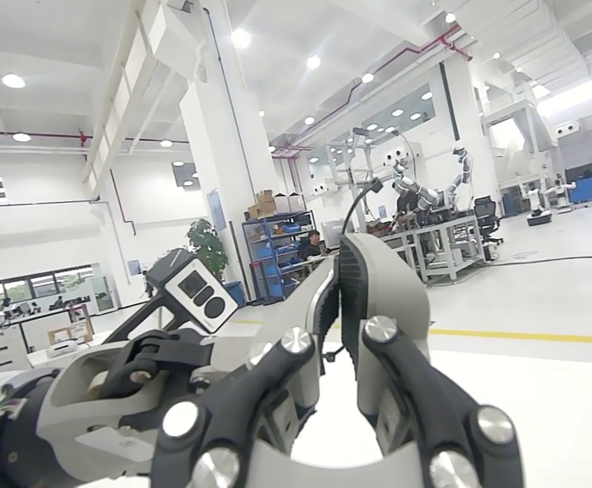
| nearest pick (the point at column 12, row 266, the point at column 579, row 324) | point at column 579, row 324 |
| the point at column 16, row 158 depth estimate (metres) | 6.9 |
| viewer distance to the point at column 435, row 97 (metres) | 6.1 |
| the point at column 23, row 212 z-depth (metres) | 6.8 |
